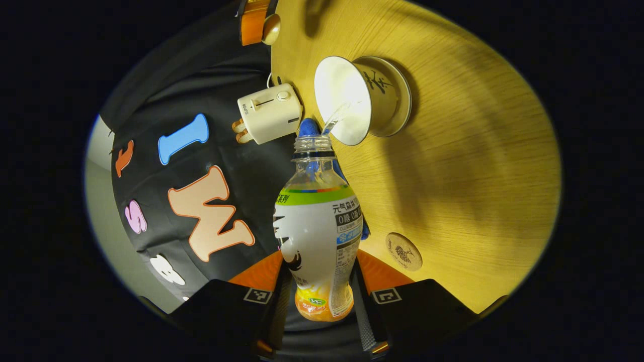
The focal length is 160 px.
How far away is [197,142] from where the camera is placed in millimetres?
538

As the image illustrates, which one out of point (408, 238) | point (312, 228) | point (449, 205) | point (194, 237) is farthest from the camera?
point (194, 237)

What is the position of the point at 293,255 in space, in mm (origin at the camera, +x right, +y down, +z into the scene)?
(-18, 50, 89)

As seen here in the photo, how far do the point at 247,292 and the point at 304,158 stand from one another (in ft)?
0.33

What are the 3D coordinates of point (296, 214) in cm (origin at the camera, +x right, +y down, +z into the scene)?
(-1.5, 2.0, 8.8)

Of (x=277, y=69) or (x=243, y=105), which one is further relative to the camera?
(x=277, y=69)

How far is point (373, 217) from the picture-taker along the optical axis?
35.7 centimetres

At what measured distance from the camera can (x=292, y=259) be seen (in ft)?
0.30

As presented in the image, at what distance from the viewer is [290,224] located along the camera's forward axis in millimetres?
88

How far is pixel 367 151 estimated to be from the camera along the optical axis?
0.26 metres

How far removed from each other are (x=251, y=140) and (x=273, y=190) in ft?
0.90

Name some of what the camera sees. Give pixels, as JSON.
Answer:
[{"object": "teacup", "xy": [359, 98]}]

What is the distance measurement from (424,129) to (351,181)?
0.817ft

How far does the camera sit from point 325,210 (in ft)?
0.29

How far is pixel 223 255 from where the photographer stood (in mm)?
554

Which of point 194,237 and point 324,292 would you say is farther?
point 194,237

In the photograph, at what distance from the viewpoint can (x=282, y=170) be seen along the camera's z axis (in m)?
0.68

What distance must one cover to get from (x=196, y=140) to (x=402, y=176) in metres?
0.79
